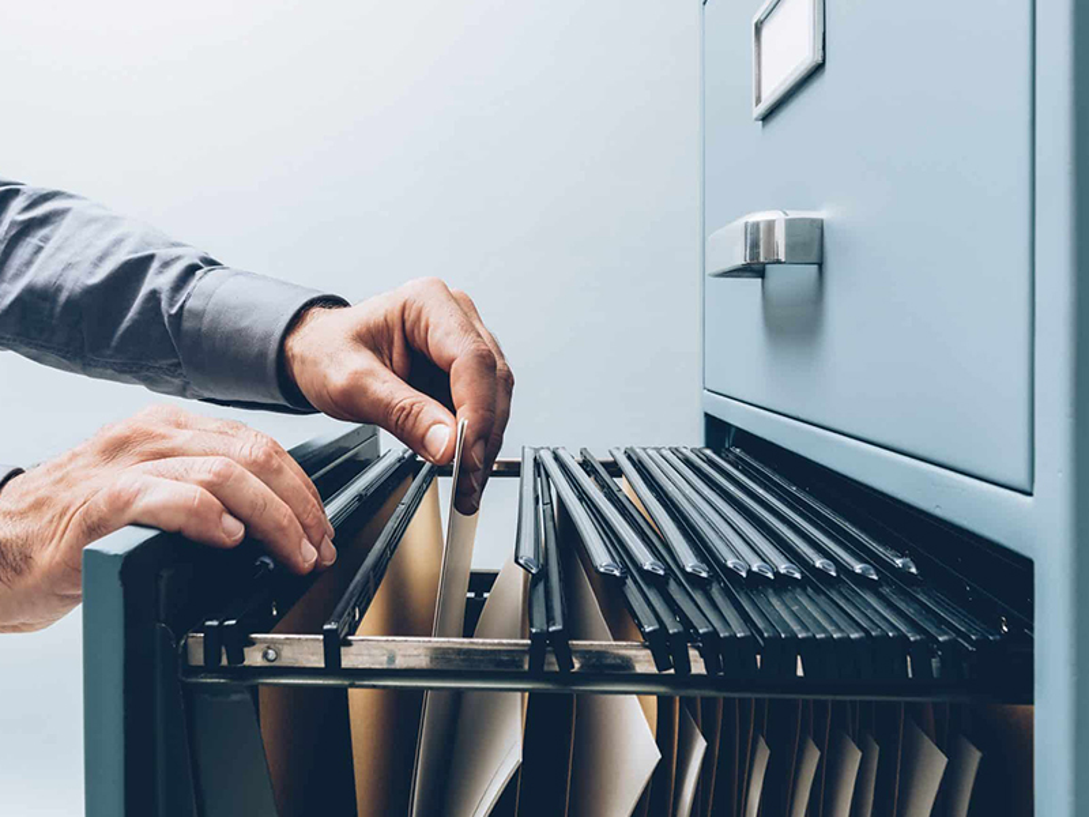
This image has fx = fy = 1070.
The distance from the camera to the spot at pixel (1021, 97) is 36cm.
From the shirt cuff at (242, 337) to the spot at pixel (1021, 97) it is 46cm.
The difference in camera distance, the shirt cuff at (242, 337) minus the spot at pixel (1010, 275), is 29cm.
In this image, the depth of the spot at pixel (490, 661) is roughly 39cm.
